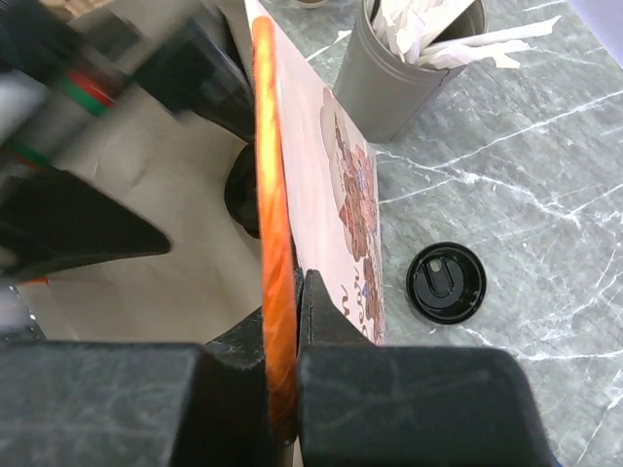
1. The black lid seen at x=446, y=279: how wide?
Somewhere near 0.088 meters.
